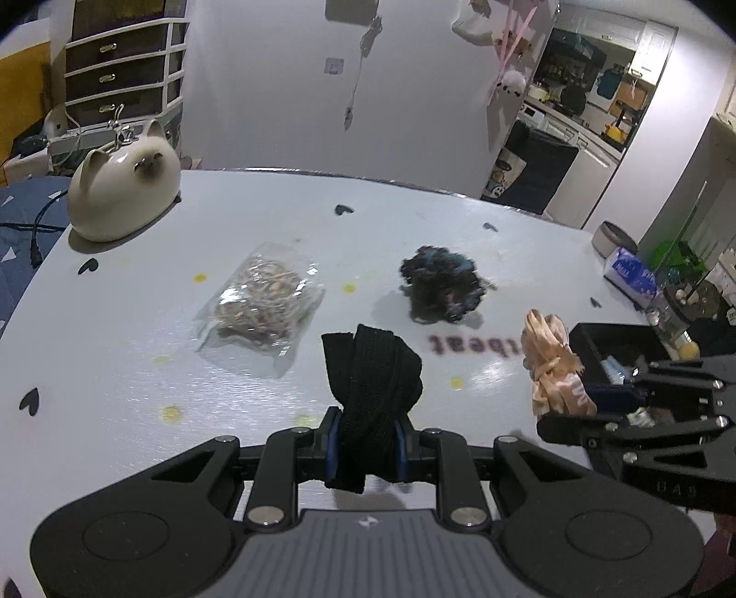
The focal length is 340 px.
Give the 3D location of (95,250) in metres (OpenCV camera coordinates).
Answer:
(-0.345, -0.109, 0.325)

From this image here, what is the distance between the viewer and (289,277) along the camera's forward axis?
1.060 ft

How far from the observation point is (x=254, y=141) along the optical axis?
3.212 ft

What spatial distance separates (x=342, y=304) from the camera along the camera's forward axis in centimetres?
35.7

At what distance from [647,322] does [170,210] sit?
2.816 feet

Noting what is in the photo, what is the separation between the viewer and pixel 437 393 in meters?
0.313

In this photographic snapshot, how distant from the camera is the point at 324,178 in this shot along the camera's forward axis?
0.529 meters

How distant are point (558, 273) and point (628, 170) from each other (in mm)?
1770

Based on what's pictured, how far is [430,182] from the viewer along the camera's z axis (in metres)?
1.200

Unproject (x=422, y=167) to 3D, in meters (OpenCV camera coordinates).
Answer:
(0.206, -0.621, 1.147)

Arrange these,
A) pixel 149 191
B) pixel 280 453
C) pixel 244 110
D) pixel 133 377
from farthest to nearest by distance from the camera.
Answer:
pixel 244 110 > pixel 149 191 > pixel 133 377 > pixel 280 453

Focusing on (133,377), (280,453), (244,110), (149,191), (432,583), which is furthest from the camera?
(244,110)

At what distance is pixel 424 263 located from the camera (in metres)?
0.354

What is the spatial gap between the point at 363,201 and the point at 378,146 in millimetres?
722

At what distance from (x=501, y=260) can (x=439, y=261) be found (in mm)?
196

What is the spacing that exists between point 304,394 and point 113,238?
32.5cm

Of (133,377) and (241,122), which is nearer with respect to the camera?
(133,377)

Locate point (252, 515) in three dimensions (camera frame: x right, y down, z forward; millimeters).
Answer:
(-23, 36, 60)

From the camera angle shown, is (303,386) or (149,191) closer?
(303,386)

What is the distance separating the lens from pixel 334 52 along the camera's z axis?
78.1 cm

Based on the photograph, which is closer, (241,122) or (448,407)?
(448,407)

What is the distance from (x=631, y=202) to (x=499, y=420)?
201.7 centimetres

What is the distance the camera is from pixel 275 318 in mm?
295
